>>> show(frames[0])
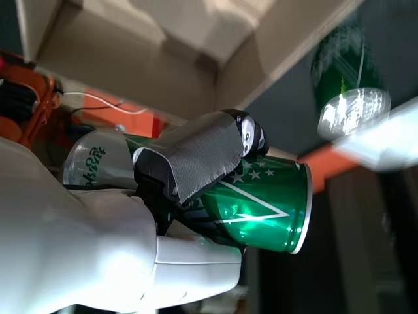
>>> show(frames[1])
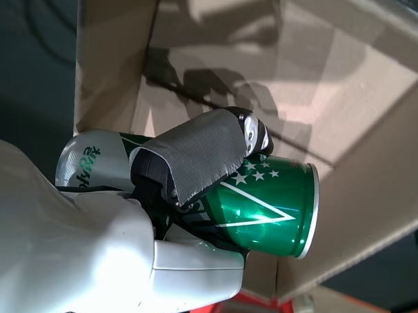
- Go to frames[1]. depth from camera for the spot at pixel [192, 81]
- 8.7 in
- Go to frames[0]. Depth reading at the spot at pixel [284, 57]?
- 7.8 in
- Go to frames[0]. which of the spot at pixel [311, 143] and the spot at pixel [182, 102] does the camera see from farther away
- The spot at pixel [311, 143]
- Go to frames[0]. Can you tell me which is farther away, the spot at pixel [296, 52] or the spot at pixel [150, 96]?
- The spot at pixel [150, 96]
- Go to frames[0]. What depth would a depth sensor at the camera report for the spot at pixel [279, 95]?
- 13.4 in
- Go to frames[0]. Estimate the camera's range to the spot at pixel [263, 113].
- 14.8 in
